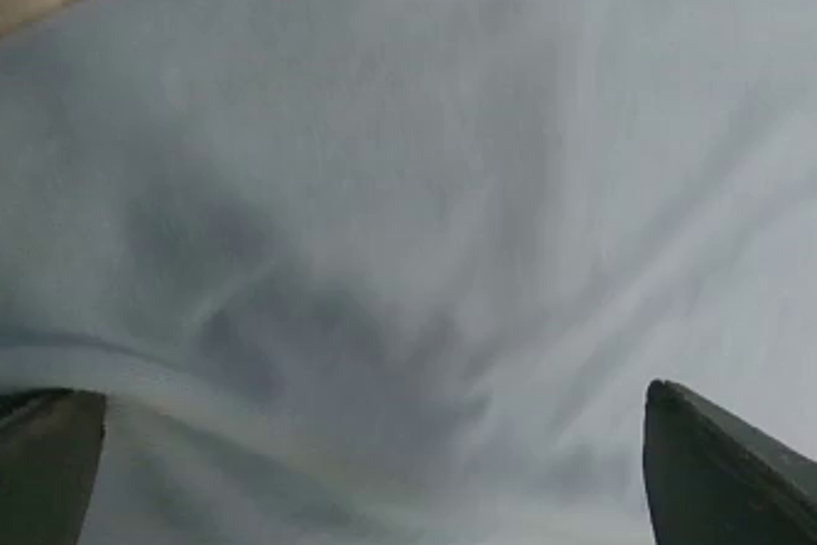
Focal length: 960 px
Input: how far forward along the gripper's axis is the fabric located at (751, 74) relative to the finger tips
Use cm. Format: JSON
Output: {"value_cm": 10.2}
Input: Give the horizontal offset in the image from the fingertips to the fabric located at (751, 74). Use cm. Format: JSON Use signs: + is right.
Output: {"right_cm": 8.7}
